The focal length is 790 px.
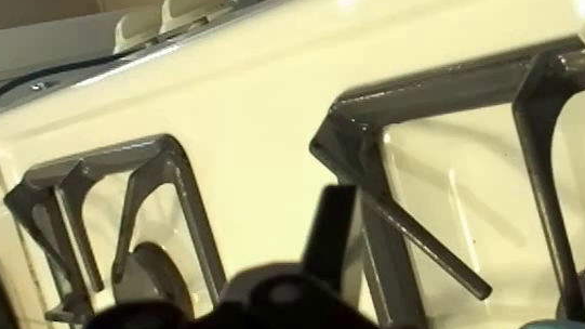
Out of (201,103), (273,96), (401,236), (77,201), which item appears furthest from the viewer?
(77,201)

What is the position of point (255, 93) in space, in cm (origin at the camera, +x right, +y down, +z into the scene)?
(-1.9, -3.8, 42.8)

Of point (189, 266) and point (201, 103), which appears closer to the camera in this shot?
point (201, 103)

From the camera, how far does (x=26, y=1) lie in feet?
8.85

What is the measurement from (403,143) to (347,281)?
238 mm

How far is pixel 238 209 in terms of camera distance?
1.574ft

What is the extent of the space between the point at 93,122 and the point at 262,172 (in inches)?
7.41

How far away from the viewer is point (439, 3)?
0.31m

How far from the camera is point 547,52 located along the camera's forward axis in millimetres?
269

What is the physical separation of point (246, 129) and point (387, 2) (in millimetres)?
141

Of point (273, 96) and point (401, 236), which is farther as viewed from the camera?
point (273, 96)

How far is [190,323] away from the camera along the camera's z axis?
116 millimetres

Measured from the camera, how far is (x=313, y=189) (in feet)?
1.36

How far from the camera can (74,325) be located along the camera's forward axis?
0.73 meters

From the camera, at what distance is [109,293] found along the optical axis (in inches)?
25.67

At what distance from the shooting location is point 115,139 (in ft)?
1.87

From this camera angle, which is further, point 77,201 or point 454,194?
point 77,201

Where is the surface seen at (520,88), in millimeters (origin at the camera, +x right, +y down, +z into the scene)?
(78, -26, 264)

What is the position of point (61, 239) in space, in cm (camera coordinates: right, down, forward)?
(-17.4, 5.7, 65.7)

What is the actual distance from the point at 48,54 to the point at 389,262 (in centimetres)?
144.6

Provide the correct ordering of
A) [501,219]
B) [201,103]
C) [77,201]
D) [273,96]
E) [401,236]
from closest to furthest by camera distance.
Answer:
1. [501,219]
2. [401,236]
3. [273,96]
4. [201,103]
5. [77,201]

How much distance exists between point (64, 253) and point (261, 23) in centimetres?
33.4

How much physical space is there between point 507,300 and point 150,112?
0.876 ft
